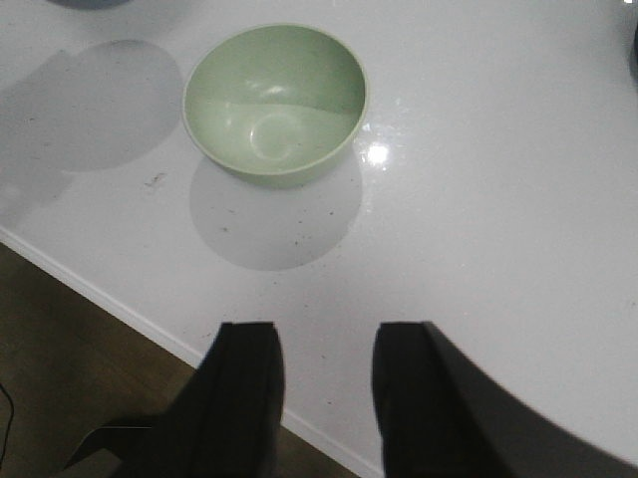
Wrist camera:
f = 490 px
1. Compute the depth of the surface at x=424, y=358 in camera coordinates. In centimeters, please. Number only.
9.9
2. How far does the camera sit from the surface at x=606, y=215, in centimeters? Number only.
36.5
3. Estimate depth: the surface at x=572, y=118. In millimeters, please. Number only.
402
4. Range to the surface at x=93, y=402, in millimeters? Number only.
1042
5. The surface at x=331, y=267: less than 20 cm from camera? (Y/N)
N
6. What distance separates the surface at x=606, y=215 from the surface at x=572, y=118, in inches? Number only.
3.5
